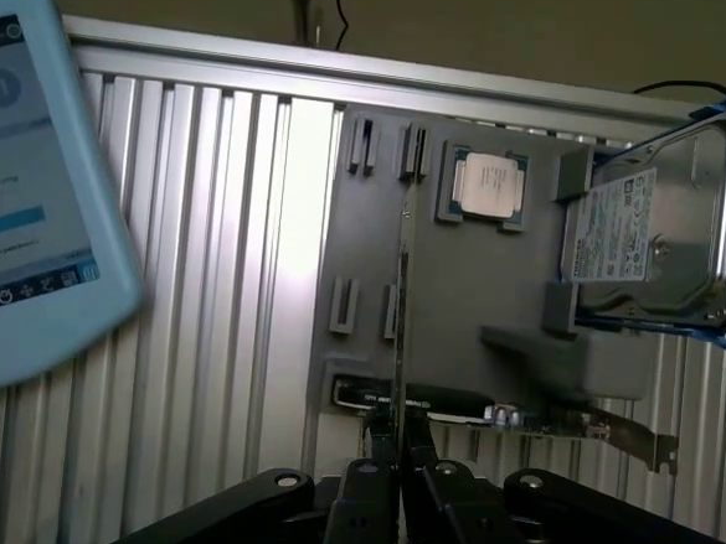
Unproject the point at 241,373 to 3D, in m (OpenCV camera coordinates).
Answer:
(-0.084, 0.070, 0.333)

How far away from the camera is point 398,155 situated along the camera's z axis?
0.34 metres

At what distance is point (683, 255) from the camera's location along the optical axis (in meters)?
0.23

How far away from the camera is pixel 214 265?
0.33 m

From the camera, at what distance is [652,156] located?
0.26 m

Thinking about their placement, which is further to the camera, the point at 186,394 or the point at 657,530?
the point at 186,394

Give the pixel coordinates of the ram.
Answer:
(402,302)

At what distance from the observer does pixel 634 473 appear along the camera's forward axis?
14.32 inches

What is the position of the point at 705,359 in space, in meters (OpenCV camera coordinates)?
(0.263, 0.068, 0.374)

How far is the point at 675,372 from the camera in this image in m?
0.37

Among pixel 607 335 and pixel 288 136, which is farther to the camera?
pixel 288 136

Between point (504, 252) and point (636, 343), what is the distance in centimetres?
14.3

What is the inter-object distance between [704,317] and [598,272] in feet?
0.28

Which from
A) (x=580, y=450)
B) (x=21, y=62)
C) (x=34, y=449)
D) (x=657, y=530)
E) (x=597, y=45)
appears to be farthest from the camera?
(x=597, y=45)

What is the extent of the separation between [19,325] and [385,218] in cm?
23.6

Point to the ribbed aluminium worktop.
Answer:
(232, 291)

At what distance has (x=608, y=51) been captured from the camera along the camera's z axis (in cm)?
127.5

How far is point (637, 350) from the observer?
0.706ft

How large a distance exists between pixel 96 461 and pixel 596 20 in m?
1.46

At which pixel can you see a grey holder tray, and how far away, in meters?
(356,242), 0.338 meters
